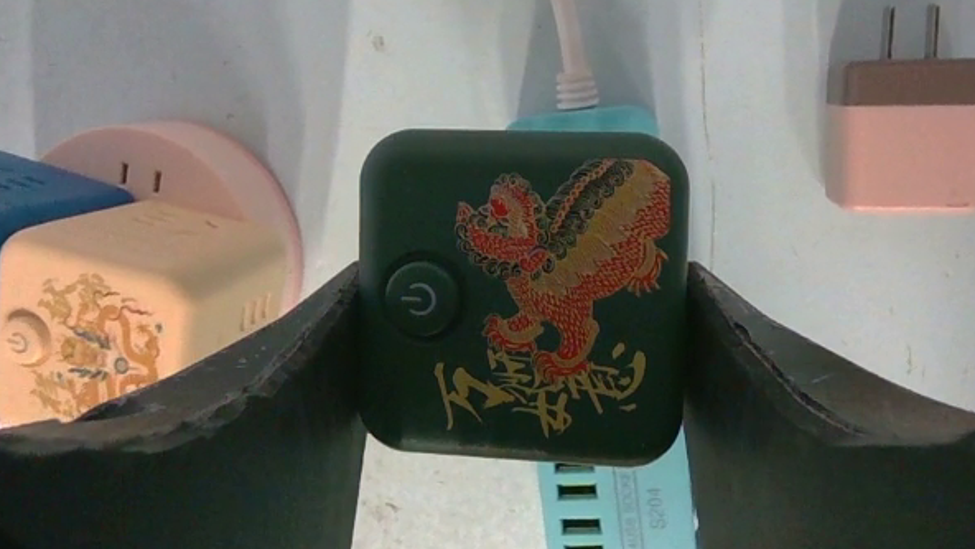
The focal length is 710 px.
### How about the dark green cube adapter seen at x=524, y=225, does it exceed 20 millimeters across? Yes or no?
yes

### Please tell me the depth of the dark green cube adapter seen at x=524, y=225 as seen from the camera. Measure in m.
0.116 meters

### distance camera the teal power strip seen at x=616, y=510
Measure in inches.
8.9 inches

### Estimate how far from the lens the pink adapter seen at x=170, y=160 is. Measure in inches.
9.3 inches

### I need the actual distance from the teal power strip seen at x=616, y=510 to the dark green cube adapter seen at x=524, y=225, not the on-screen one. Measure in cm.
15.0 centimeters

